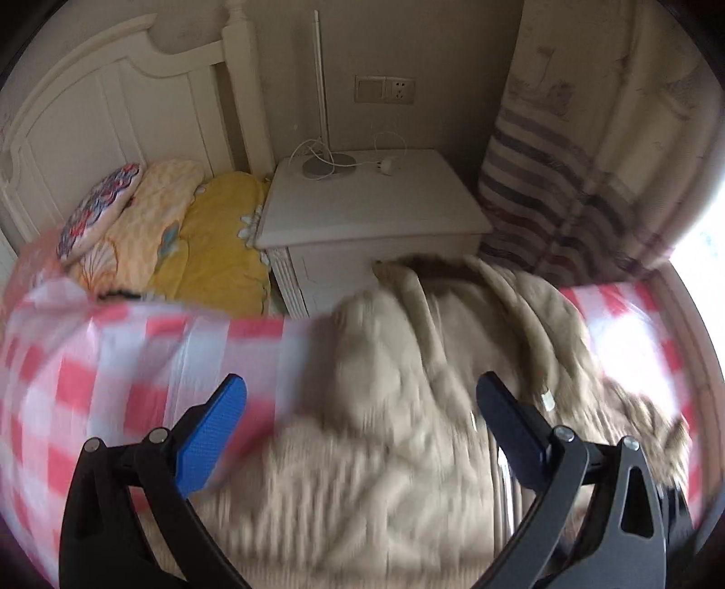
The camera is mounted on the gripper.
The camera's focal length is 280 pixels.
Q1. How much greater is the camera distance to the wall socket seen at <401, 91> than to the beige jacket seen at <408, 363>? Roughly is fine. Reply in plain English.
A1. Estimated 46 centimetres.

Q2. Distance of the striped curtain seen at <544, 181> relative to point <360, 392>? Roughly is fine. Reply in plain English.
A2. roughly 64 centimetres

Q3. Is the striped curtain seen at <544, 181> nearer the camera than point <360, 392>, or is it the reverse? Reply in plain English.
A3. Point <360, 392> is closer.

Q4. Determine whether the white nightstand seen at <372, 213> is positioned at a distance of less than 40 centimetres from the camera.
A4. no

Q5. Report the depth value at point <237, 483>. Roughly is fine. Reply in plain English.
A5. 14 centimetres from the camera.

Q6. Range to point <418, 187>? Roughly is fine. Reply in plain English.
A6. Its depth is about 63 centimetres.

